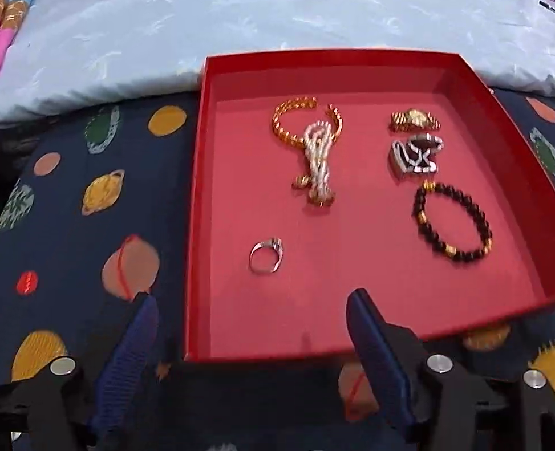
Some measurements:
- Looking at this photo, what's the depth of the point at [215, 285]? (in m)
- Depth: 0.211 metres.
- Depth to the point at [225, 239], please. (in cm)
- Estimated at 22.8 centimetres.
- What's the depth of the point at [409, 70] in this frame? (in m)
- About 0.292 metres.
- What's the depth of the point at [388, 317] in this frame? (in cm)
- 20.0 centimetres or so.
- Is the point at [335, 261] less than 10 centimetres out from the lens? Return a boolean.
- False
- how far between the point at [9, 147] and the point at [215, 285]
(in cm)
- It's about 29.8 centimetres.
